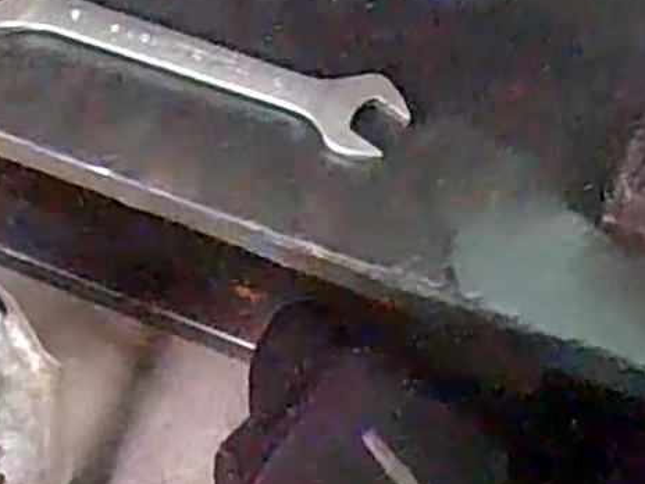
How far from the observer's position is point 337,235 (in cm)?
36.8

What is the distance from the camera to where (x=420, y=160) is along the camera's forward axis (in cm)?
37.8

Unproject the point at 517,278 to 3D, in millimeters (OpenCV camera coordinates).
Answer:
(70, 13, 362)

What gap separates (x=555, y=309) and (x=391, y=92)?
0.101 meters

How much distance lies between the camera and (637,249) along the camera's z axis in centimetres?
37.2

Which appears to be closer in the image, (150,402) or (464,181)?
(464,181)

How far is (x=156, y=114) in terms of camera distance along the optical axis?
0.380 metres

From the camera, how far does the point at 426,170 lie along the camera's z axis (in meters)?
0.377

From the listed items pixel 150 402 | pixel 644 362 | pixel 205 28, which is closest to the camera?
pixel 644 362

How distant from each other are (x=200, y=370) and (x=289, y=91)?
0.583 m

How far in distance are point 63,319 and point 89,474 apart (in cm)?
14.3

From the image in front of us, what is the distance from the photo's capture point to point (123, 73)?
381 mm

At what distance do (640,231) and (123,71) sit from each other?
20.1cm

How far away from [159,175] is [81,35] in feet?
0.210

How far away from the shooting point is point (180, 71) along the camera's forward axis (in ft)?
1.255

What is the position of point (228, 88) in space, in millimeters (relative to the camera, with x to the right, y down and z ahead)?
(-36, -58, 381)

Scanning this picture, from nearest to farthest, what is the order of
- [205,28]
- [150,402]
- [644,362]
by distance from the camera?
[644,362]
[205,28]
[150,402]

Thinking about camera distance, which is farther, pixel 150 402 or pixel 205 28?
pixel 150 402

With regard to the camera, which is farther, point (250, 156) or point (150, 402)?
point (150, 402)

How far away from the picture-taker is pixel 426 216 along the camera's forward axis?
0.371m

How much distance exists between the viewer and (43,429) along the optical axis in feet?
1.741

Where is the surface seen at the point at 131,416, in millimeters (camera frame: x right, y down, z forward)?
(-178, 162, 910)

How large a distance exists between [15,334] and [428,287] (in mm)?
289
